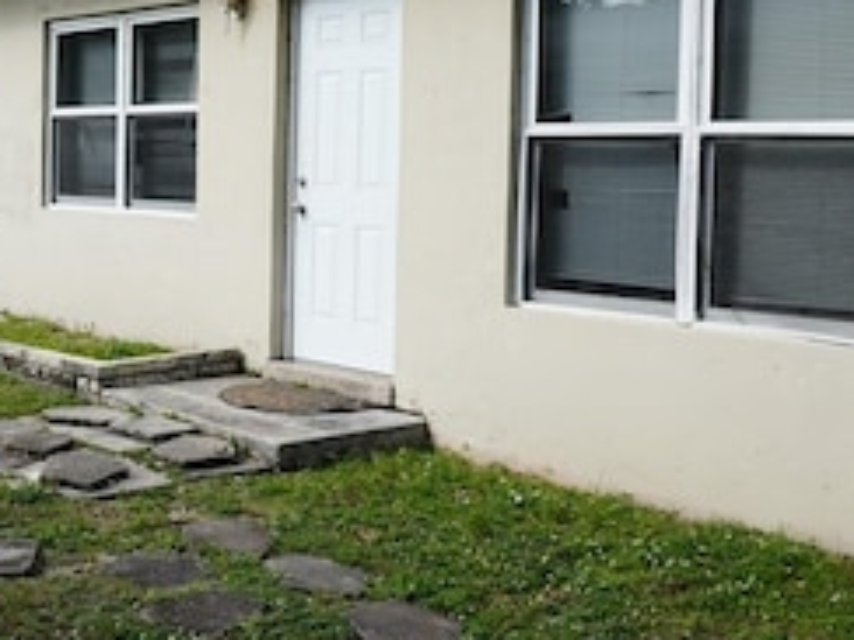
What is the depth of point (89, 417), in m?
6.44
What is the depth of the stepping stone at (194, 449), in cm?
577.0
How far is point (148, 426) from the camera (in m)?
6.17
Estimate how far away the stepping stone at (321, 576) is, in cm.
439.6
